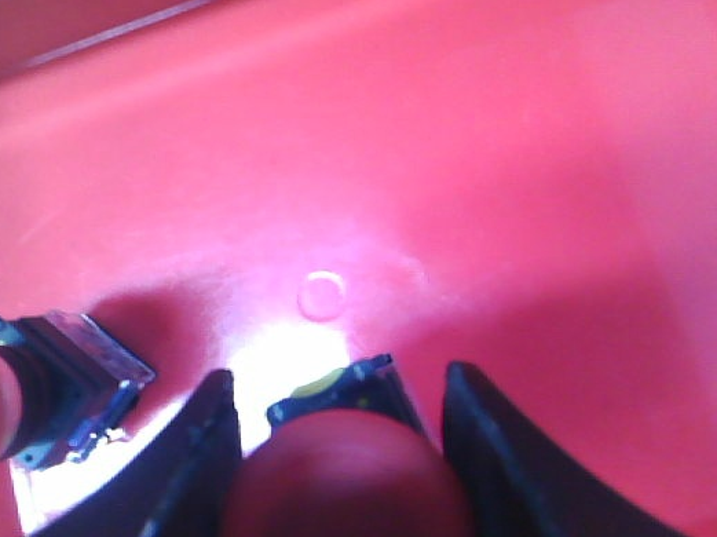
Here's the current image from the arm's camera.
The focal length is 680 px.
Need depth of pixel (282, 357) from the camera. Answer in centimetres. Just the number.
21.0
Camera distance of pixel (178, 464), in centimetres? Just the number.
8.3
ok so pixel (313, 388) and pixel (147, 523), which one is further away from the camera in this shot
pixel (313, 388)
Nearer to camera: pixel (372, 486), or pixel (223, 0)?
pixel (372, 486)
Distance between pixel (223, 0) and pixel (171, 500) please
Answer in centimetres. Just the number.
18.5
